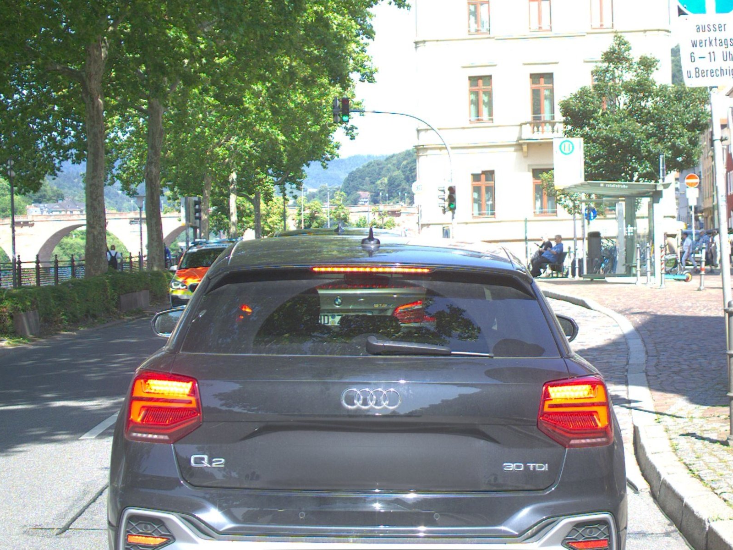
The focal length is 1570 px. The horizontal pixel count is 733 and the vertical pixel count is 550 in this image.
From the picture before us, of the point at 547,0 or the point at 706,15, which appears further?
the point at 547,0

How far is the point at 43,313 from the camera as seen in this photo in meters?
27.4

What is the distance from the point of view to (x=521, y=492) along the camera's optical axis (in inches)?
194

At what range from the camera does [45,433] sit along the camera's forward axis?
12431 millimetres

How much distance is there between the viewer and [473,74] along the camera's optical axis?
68866 millimetres

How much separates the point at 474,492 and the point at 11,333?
74.0ft

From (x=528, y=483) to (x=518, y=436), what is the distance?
158 mm

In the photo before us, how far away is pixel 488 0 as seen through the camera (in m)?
68.9

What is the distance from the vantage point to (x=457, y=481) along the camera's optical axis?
16.3 feet

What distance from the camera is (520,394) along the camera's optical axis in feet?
16.2

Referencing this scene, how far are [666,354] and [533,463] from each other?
13145 millimetres

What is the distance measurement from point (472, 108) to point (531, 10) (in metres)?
4.96

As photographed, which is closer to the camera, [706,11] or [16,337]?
[706,11]

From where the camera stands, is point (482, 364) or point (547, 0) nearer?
point (482, 364)

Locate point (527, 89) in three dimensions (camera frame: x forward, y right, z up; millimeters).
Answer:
(68512, 7014, 8043)

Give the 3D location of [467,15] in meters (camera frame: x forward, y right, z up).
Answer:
(68.89, 4.46, 11.30)

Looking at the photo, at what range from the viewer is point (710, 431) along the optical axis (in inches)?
409

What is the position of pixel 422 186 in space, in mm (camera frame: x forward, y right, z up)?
(68696, 2456, 3840)

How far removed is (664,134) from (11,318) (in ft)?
72.7

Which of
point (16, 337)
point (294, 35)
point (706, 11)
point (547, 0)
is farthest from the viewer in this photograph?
point (547, 0)

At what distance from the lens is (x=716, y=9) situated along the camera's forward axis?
11.0m

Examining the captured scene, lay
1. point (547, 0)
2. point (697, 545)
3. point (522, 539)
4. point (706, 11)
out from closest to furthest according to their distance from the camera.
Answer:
point (522, 539) < point (697, 545) < point (706, 11) < point (547, 0)

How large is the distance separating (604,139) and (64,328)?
794 inches
